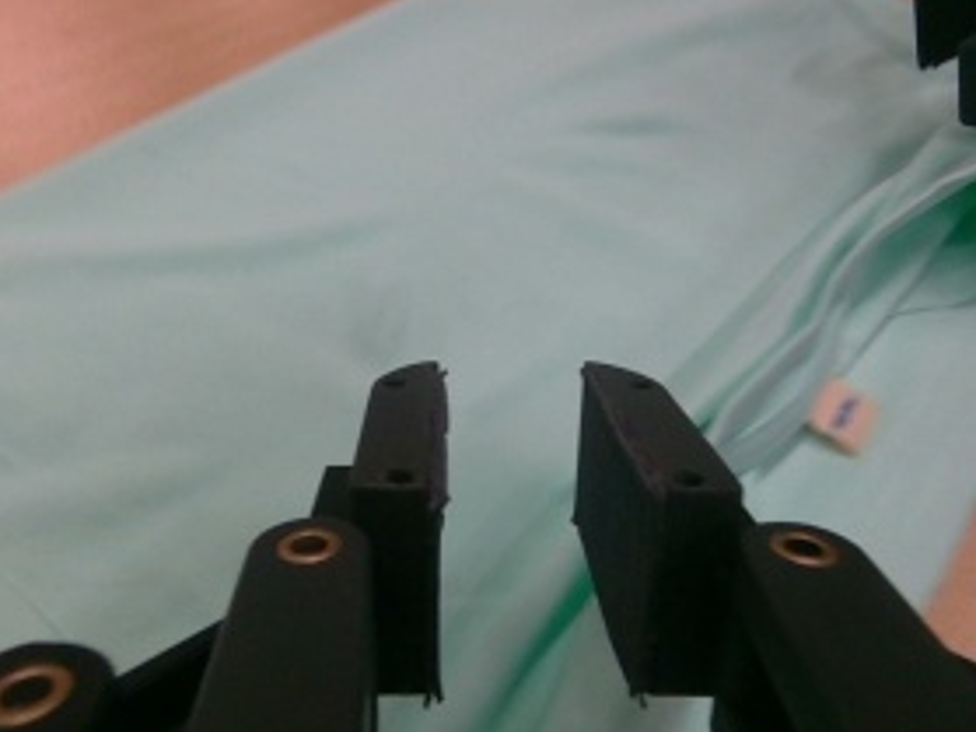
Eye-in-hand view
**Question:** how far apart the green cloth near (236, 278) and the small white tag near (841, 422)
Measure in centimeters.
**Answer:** 14 cm

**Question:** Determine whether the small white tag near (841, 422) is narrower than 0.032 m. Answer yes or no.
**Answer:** Yes

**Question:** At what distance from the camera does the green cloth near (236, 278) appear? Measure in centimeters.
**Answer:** 17 cm

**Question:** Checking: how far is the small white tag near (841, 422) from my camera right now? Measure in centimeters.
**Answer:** 16 cm

